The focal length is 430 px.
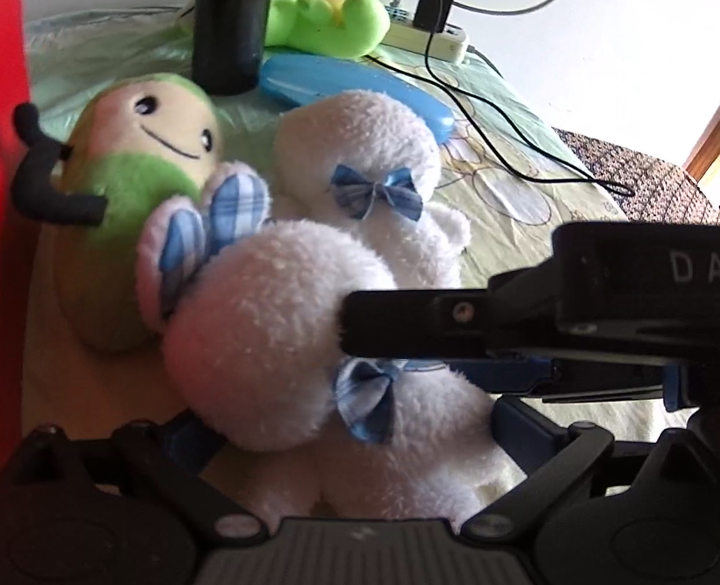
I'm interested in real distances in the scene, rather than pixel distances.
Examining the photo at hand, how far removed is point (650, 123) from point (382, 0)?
2.404ft

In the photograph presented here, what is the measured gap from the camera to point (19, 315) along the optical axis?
14.3cm

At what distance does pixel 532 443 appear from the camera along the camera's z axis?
10.3 cm

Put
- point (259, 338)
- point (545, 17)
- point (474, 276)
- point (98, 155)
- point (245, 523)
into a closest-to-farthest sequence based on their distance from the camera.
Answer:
1. point (245, 523)
2. point (259, 338)
3. point (98, 155)
4. point (474, 276)
5. point (545, 17)

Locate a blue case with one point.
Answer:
(353,82)

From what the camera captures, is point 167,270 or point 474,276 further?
point 474,276

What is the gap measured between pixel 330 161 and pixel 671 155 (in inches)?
46.51

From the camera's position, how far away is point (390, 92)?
0.293 m

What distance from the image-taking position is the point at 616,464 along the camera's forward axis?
0.257ft

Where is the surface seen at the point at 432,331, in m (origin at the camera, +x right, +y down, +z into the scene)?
(0.016, 0.009, 0.094)

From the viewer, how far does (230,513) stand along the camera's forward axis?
2.46 inches

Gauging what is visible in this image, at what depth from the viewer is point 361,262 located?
0.372 ft

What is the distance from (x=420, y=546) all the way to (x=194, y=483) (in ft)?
0.139

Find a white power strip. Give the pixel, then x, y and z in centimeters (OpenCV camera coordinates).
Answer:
(448,49), at (10.1, -28.0, 43.4)

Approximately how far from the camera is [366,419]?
0.117 m

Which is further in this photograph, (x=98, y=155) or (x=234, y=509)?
(x=98, y=155)

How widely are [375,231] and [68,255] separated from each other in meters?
0.124

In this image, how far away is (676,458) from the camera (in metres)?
0.070

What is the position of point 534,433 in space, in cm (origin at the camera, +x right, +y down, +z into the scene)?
(4.6, 3.7, 10.3)

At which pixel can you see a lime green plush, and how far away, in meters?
(330, 20), 0.327 meters
